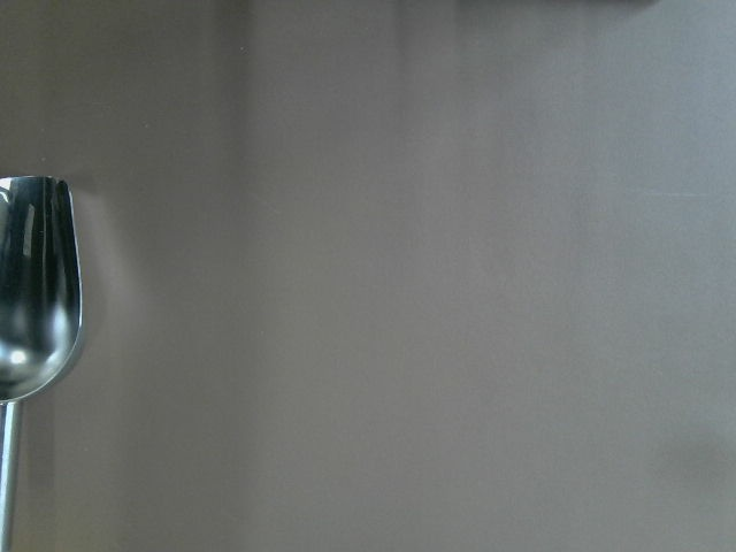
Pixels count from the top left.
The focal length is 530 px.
### Looking at this photo, what's the depth of the surface at x=439, y=98? In centimetres, please. Tell me briefly.
35.8 centimeters.

### Depth of the surface at x=20, y=185 from the viewer? In centimetres, please. Tell me briefly.
Approximately 35.3 centimeters.

### i need the depth for the surface at x=77, y=144
In centimetres, please. Answer in a sentence.
It's roughly 36.1 centimeters from the lens.

### How far does the camera sit from the surface at x=284, y=340? In centimetres, please. Tell me briefly.
Around 36.6 centimeters.

### So how far away from us is the surface at x=162, y=496 in this picture? In centimetres, please. Tell me briefly.
37.1 centimeters or so.

### How far is the surface at x=508, y=385 from where the picture was taken? In centimetres, please. Tell me briefly.
Approximately 36.7 centimeters.

### Work out how far the surface at x=653, y=354 is from the camera's viewpoint. In centimetres, please. Tell me briefly.
About 36.5 centimeters.

### Distance, the surface at x=508, y=385 to the surface at x=284, y=340? In centimetres, please. Answer in a sentence.
It comes to 15.8 centimeters.

